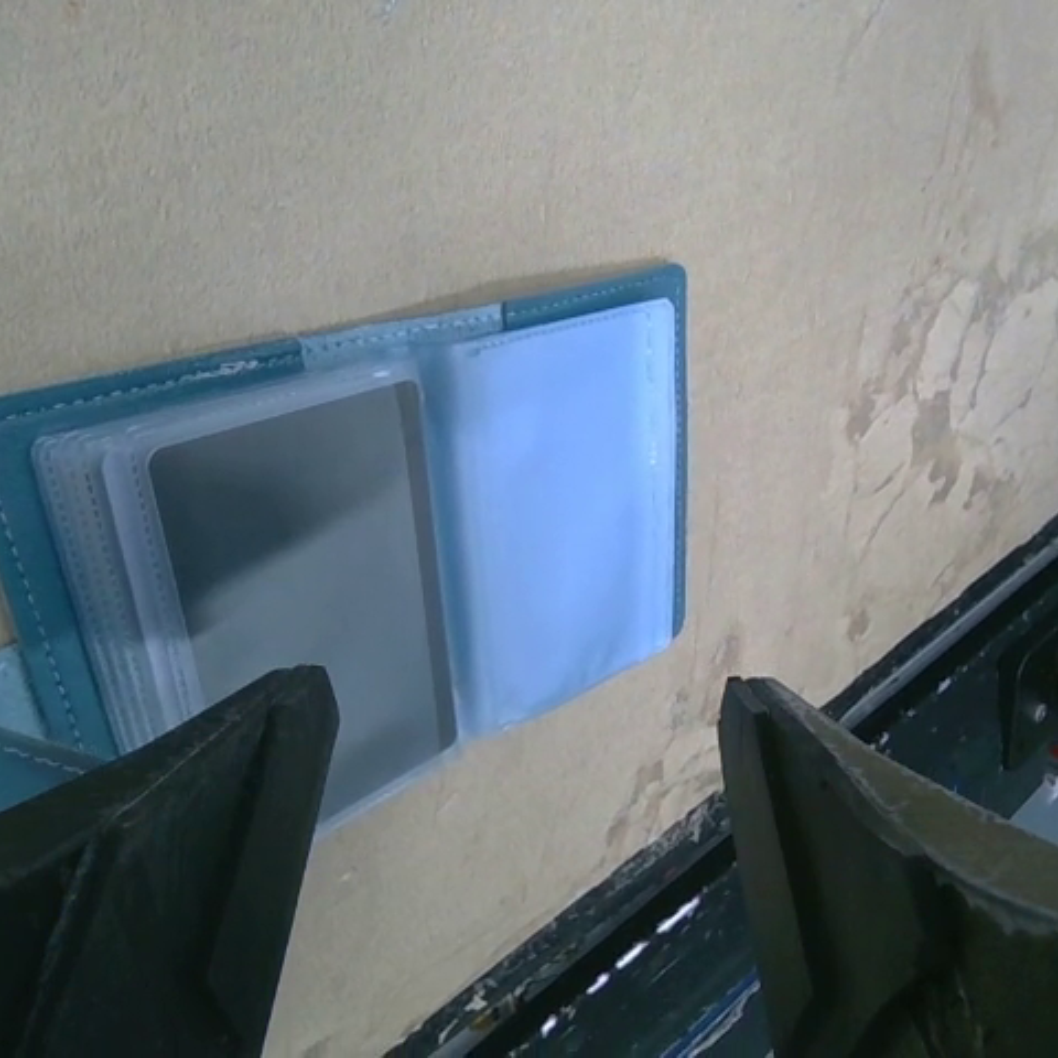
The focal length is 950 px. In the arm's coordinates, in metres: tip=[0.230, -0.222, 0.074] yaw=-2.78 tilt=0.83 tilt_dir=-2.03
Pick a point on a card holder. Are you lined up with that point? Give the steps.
Card holder: at (375, 501)
Going straight down, the gripper lands at: (369, 595)
Error right in the image: about 0.002 m
Error up in the image: about 0.020 m
Image right, in the arm's axes = (cos(yaw), sin(yaw)) = (cos(-2.78), sin(-2.78)) = (-0.935, -0.354)
Image up, in the arm's axes = (-sin(yaw), cos(yaw)) = (0.354, -0.935)
Move = error right * image right + error up * image up = 0.002 * (-0.935, -0.354) + 0.020 * (0.354, -0.935) = (0.005, -0.019) m
Target = tip + move = (0.230, -0.222) + (0.005, -0.019) = (0.235, -0.241) m
Distance to move = sqrt(0.005^2 + (-0.019)^2) = 0.01965 m
Lined up (within 0.02 m)? 0.01965 < 0.02, so yes
